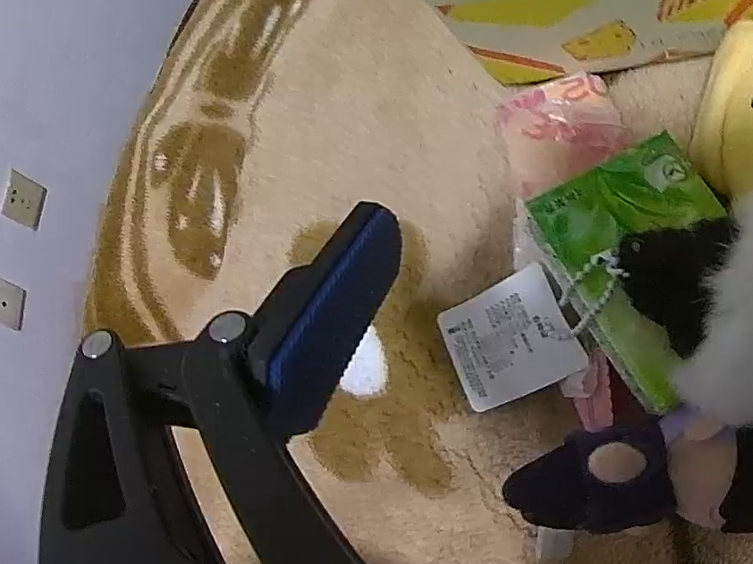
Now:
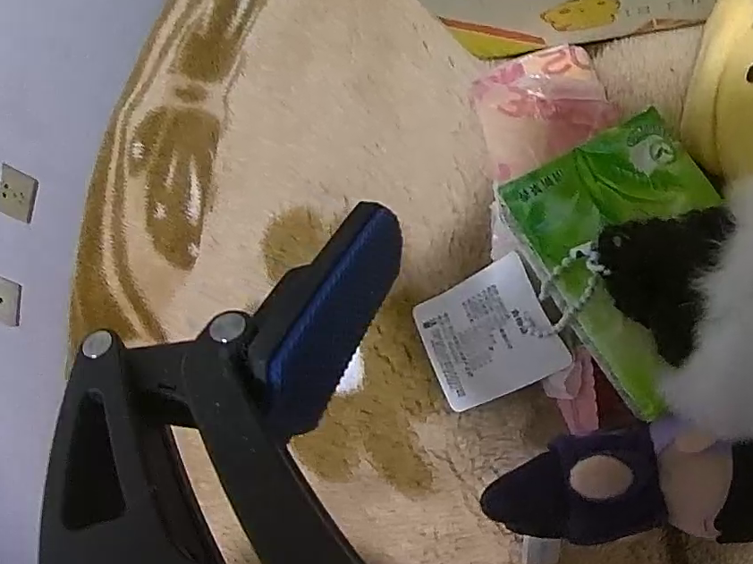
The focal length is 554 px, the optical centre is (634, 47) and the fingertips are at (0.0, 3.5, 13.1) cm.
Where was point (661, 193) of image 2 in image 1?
[673, 208]
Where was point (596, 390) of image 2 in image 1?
[611, 388]
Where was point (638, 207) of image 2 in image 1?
[651, 220]
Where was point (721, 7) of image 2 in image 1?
[728, 40]
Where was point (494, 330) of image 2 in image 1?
[516, 334]
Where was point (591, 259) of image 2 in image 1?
[611, 264]
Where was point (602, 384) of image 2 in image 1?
[616, 384]
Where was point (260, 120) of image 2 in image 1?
[287, 137]
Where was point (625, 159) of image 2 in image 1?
[640, 177]
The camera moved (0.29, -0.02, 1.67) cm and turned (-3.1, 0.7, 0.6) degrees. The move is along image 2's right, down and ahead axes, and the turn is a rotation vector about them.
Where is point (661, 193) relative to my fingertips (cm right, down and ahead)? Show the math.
In image 1: (673, 208)
Lens distortion: too large to triangulate
Depth by eye: about 14.3 cm
Right of the camera = (x - centre x) * depth / focal length = (661 - 634) * 14.3 / 554 = 0.7 cm
Down from the camera = (y - centre y) * depth / focal length = (193 - 47) * 14.3 / 554 = 3.8 cm
From the fingertips = (right, down, depth) - fingertips = (0.7, 3.8, 14.3) - (0.0, 3.5, 13.1) = (0.7, 0.3, 1.2) cm
Between the fingers? maybe
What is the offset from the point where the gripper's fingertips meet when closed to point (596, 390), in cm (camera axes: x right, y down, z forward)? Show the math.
In image 1: (611, 388)
Lens distortion: large, but it has little effect on this depth
Without the rotation = (611, 388) rotated by (3.1, -0.7, -0.6) degrees = (608, 348)
Parallax in y = 348 - 390 = -42 px
Pixels from centre = 348 - 47 = 301 px
Depth = (focal length * move down - pixels from centre * move ahead) / parallax = (554 * (-0.02) - 301 * 1.67) / (-42) = (-11.08 - 502.67) / (-42) = -513.75 / (-42) = 12.2 cm
Right of the camera: about -1.0 cm
Down from the camera: about 8.8 cm
From the fingertips = (right, down, depth) - fingertips = (-1.0, 8.8, 12.2) - (0.0, 3.5, 13.1) = (-1.0, 5.3, -0.9) cm
Between the fingers? no
